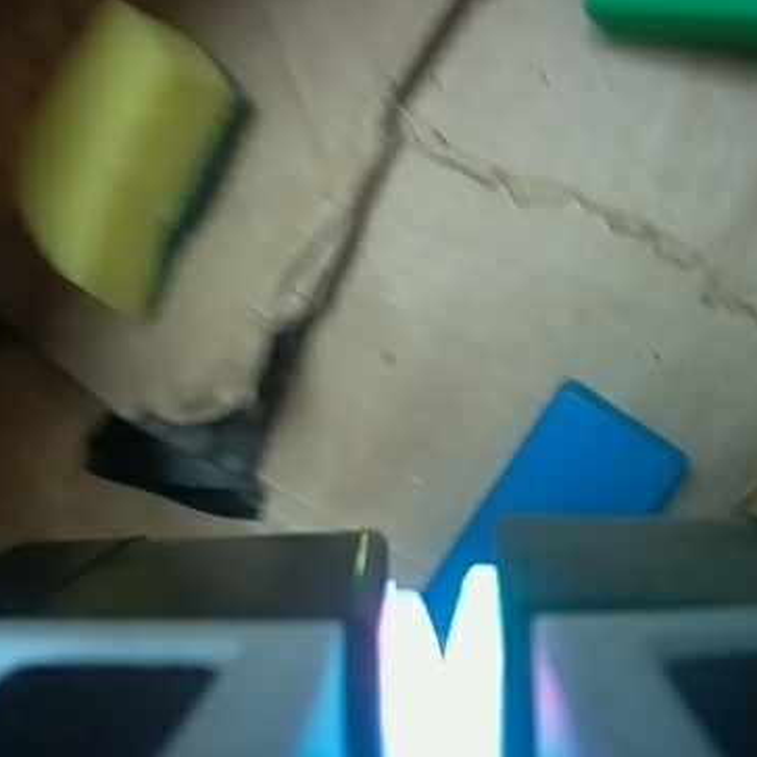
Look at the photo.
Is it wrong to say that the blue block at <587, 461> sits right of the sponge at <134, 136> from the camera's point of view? no
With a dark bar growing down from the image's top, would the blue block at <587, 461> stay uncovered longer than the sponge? yes
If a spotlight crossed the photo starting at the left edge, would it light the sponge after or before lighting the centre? before
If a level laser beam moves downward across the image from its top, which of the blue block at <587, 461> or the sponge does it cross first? the sponge
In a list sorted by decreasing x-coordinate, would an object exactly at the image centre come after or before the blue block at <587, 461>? after
